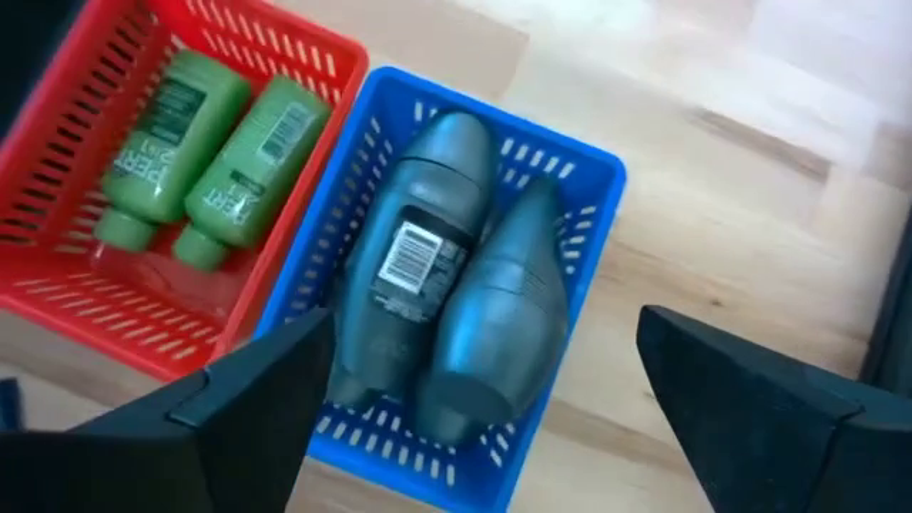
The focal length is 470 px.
Depth of the red basket near x=163, y=314 from the viewer, in cm? 21.1 centimeters
How long is the green bottle near x=197, y=101 from one end to the other, in cm? 9.6 centimeters
Do you know how wide the green bottle near x=197, y=101 is, in cm? 3.5 centimeters
